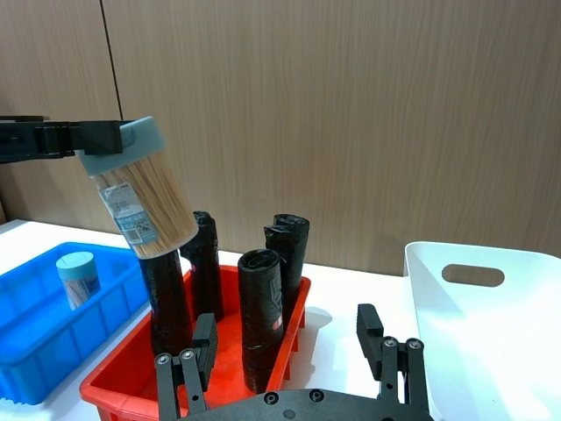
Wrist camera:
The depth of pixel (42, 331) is 48.9cm.
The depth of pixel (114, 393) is 30.4cm.
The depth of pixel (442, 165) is 52.8cm.
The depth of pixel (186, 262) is 67.5cm.
